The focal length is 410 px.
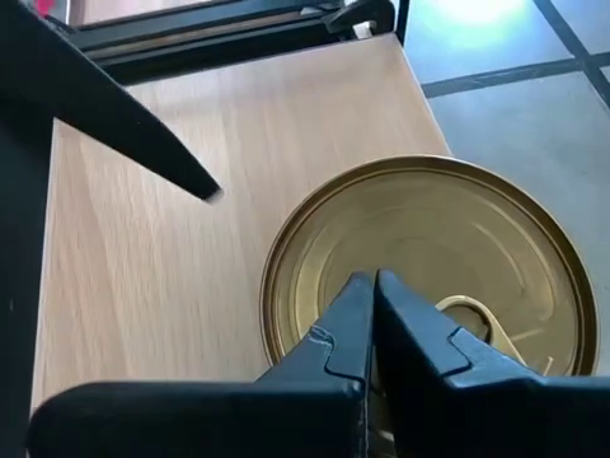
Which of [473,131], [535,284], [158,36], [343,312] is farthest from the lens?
[473,131]

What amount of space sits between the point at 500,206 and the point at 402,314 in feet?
0.163

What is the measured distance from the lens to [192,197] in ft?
0.602

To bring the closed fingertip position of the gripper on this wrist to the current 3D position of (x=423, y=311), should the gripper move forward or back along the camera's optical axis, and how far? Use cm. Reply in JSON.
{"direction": "back", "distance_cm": 2.7}

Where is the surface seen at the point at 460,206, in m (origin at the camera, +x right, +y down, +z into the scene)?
(0.043, -0.006, 0.109)

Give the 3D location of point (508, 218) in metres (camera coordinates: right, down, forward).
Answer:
(0.055, -0.003, 0.107)

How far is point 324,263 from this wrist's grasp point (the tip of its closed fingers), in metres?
0.018

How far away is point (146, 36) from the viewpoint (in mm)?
413

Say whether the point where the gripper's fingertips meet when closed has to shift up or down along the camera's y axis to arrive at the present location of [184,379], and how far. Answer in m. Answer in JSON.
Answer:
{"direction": "down", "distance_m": 0.038}

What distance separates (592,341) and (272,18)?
405mm

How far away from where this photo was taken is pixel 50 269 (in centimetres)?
17.6

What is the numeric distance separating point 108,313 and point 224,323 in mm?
45

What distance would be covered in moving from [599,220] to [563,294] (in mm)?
1186

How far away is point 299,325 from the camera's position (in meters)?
0.109

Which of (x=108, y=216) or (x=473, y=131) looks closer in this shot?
(x=108, y=216)

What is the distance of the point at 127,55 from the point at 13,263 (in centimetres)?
21.4

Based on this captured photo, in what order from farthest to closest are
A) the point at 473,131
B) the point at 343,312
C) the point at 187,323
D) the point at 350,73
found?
the point at 473,131 > the point at 350,73 > the point at 187,323 > the point at 343,312

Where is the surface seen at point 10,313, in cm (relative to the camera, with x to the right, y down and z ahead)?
(-22.2, 6.4, 33.2)

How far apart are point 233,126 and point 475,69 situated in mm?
1313

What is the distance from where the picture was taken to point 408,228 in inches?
4.34

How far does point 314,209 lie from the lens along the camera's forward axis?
0.113m

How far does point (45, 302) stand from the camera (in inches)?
6.71

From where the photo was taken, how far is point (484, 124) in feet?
3.908

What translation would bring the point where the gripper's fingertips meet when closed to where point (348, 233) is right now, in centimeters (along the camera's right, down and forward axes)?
(-0.9, -1.7, 0.4)

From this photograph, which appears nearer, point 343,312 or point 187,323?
point 343,312

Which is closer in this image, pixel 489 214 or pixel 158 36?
pixel 489 214

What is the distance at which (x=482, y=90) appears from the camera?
125.1 cm
